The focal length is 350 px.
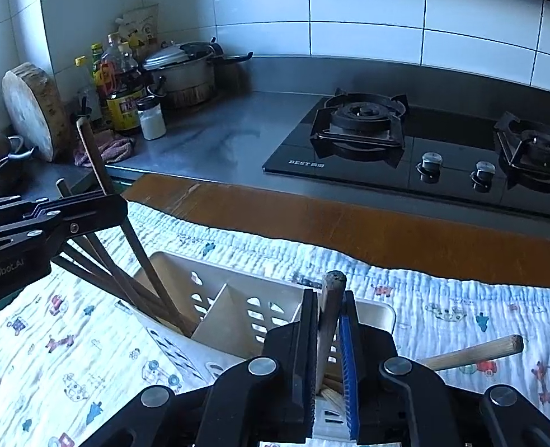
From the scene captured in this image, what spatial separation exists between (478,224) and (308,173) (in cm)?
31.7

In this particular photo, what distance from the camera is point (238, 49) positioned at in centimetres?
101.1

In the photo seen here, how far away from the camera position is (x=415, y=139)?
0.712m

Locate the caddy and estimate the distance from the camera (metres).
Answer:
(224,310), 0.262 metres

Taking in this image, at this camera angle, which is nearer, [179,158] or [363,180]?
[363,180]

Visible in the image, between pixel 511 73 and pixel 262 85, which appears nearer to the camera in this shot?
pixel 511 73

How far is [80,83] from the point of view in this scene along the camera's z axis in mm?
875

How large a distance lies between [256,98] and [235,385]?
1013 millimetres

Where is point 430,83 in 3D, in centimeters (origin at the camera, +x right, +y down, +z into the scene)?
(41.4, -38.5, 81.4)

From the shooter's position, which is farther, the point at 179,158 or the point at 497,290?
the point at 179,158

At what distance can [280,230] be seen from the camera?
50.2 cm

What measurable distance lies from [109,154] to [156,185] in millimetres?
241

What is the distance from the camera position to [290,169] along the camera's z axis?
2.137 ft

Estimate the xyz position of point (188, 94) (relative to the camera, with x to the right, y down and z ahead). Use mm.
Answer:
(-266, -378, 954)

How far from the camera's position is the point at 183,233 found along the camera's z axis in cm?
51.4

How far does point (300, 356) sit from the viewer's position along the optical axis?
8.2 cm

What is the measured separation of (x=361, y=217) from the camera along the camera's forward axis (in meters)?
0.506

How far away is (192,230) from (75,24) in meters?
0.851
